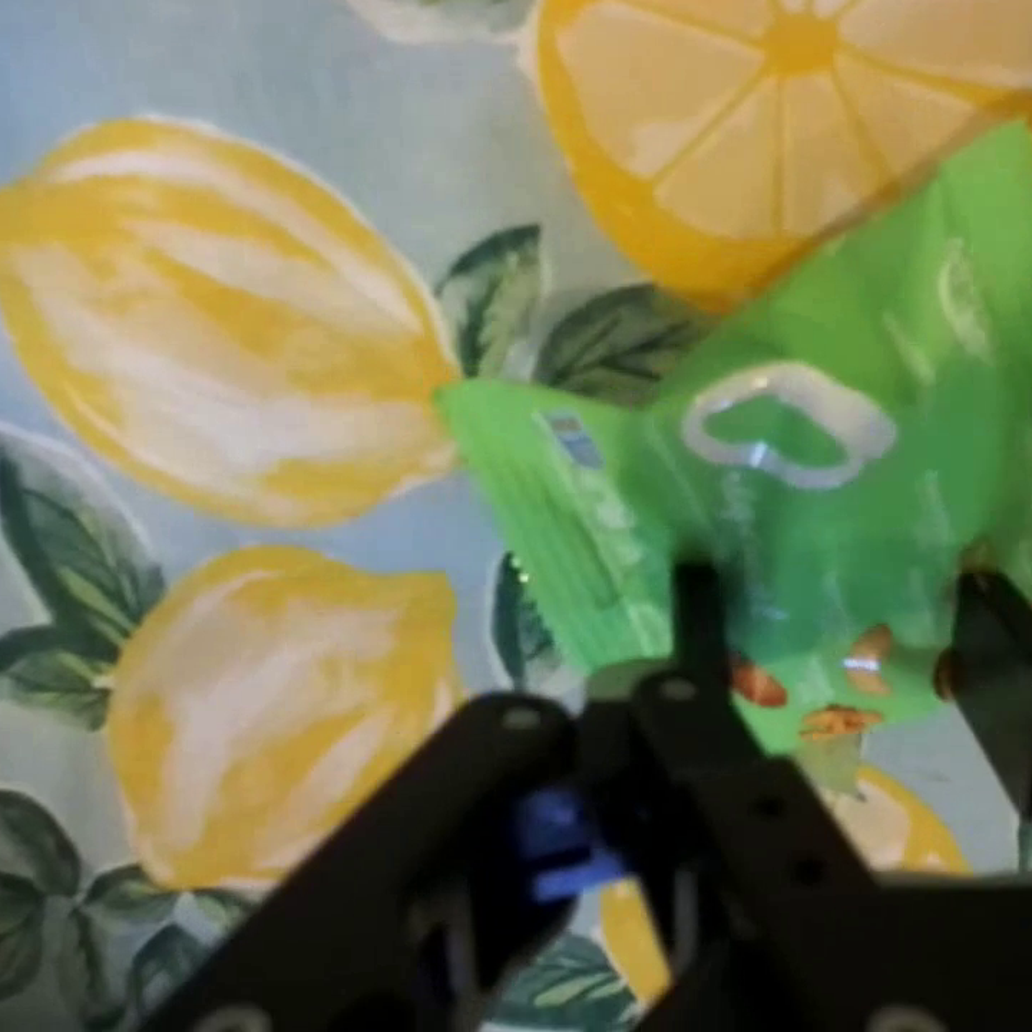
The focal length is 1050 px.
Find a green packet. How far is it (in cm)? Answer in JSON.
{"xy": [890, 432], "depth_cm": 14.9}
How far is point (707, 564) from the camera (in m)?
0.161
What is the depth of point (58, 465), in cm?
19.8
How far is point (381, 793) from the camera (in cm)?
10.6
